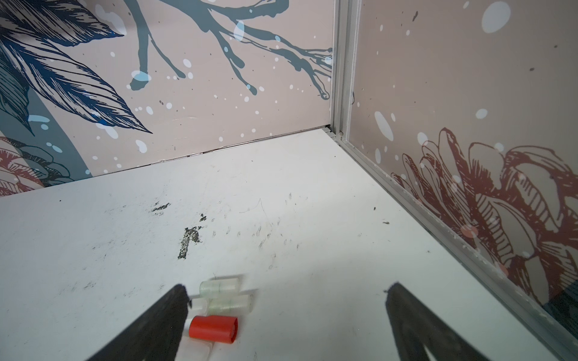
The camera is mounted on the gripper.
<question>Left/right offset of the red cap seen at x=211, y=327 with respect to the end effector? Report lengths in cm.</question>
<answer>6.3 cm left.</answer>
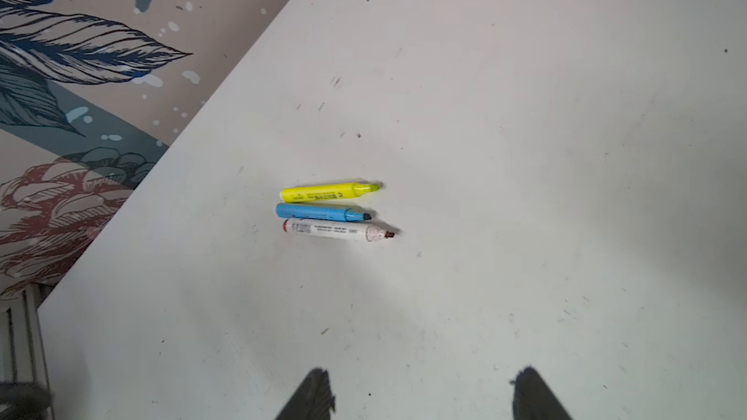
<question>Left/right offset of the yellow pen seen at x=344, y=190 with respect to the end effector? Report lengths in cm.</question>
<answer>7.5 cm left.</answer>
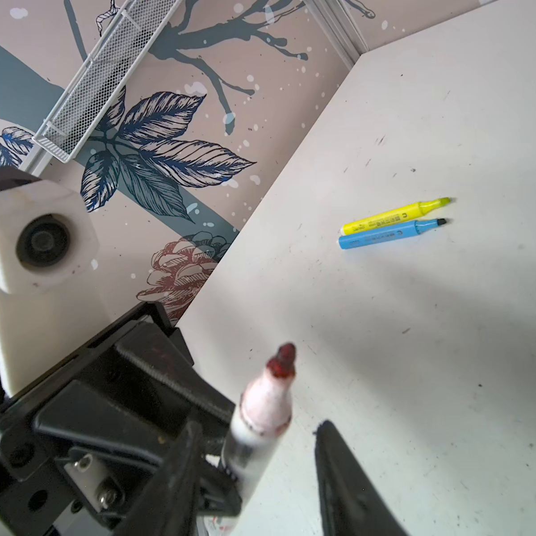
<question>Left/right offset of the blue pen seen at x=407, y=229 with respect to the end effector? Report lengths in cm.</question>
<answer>15.6 cm right.</answer>
